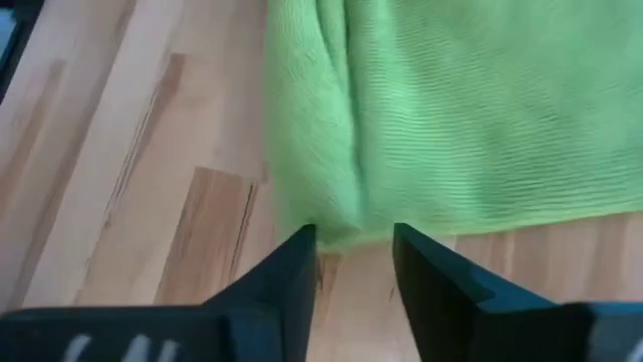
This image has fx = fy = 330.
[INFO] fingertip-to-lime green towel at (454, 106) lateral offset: Right by 43 mm
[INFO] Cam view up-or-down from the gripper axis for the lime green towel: Up
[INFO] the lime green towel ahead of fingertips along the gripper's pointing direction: 43 mm
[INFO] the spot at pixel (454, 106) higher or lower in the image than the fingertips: Higher
